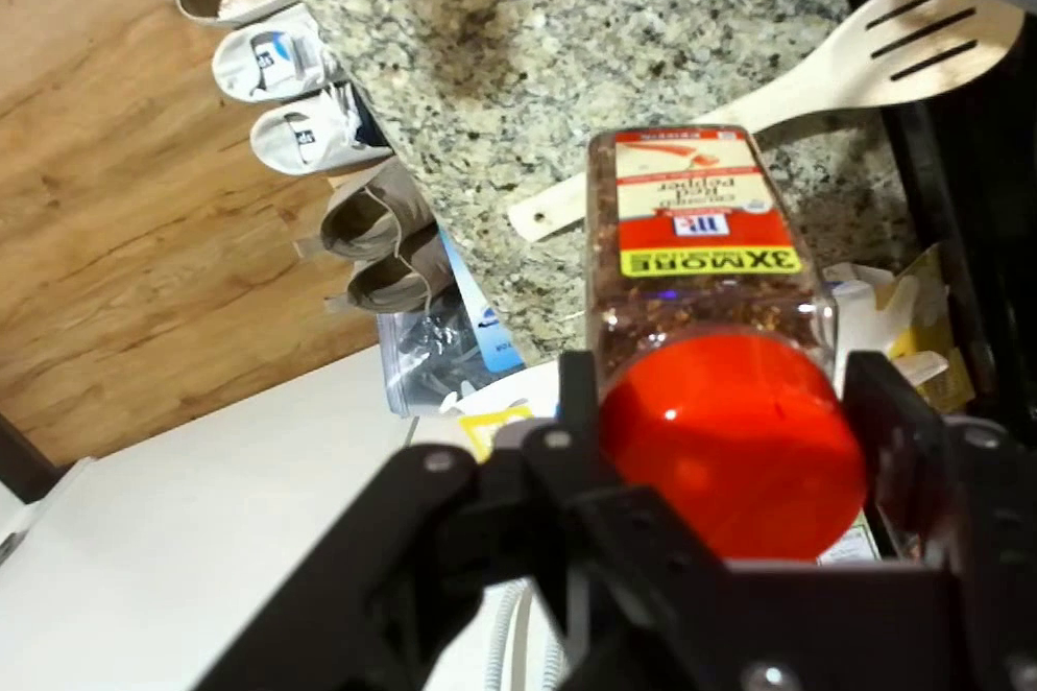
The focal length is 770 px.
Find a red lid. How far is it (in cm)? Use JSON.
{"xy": [723, 425], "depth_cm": 14.3}
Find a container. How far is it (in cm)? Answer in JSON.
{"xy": [709, 303], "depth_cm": 16.8}
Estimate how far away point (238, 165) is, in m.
1.392
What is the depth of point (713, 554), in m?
0.090
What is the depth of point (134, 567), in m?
1.257
